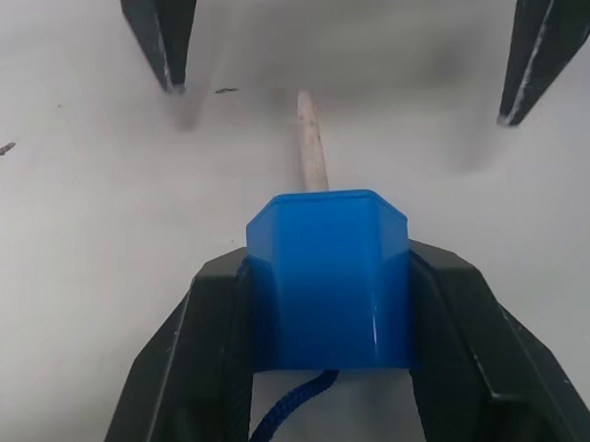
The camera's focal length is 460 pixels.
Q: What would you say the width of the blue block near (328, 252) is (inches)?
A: roughly 1.1 inches
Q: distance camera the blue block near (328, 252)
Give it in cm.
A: roughly 7.8 centimetres
